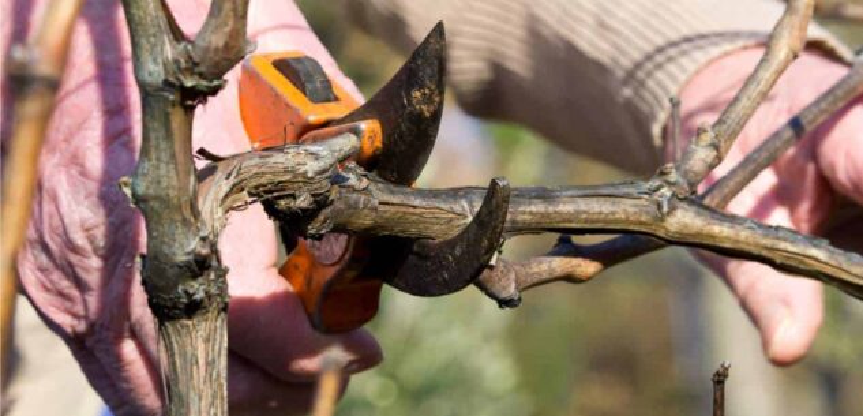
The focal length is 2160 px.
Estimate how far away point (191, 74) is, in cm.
46.8
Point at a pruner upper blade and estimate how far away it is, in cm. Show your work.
Location: (408, 112)
Edge pixels: (385, 179), (439, 22)
Span in pixels = √((439 − 385)² + (179 − 22)²) = 166 px
Real span ≈ 4.3 cm
Distance from the camera = focal length × real span ÷ span in pixels = 2160 × 4.3 ÷ 166 = 56.0 cm
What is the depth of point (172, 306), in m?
0.48
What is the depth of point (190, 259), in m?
0.48
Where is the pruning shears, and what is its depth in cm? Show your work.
Location: (387, 157)
Edge pixels: (308, 56), (412, 293)
Span in pixels = √((412 − 308)² + (293 − 56)²) = 259 px
Real span ≈ 7.1 cm
Distance from the camera = focal length × real span ÷ span in pixels = 2160 × 7.1 ÷ 259 = 59.2 cm
